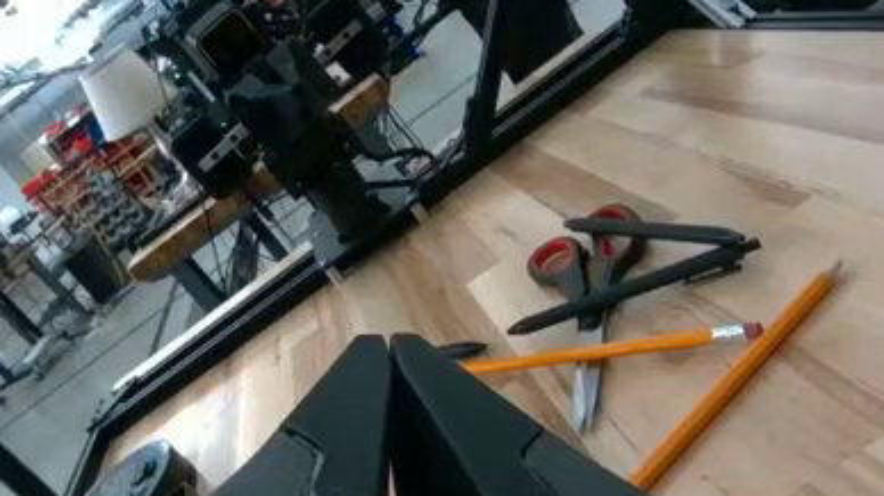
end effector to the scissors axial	33.5cm.
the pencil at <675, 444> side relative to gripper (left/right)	Right.
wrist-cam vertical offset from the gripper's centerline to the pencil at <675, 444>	13.3cm down.
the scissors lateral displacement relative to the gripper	14.4cm right.
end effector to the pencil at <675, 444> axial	17.1cm.
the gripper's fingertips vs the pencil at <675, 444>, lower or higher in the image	Higher.
